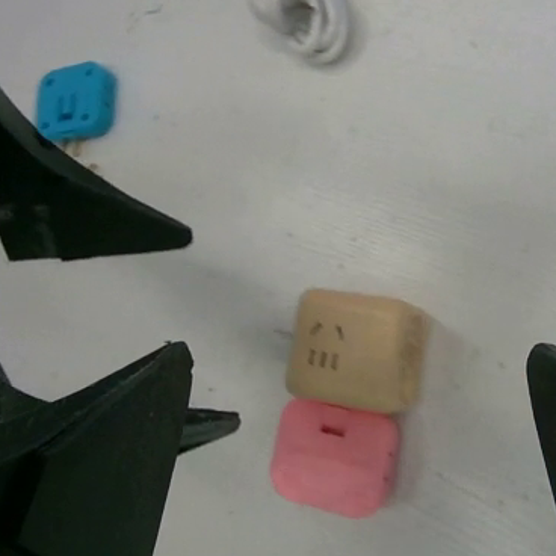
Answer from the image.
[request] Looking at the picture, would you say the blue plug located at x=77, y=95 is left or right of the beige socket cube located at x=360, y=345?
[reply] left
[request] Relative to where the blue plug located at x=77, y=95 is, is the beige socket cube located at x=360, y=345 farther from the lens or closer to it?
[reply] closer
[request] width of the beige socket cube located at x=360, y=345 more than 4 cm? Answer yes or no.
[reply] yes
[request] Image-space vertical direction needed to move the blue plug located at x=77, y=95 onto the beige socket cube located at x=360, y=345: up or down?
[reply] down
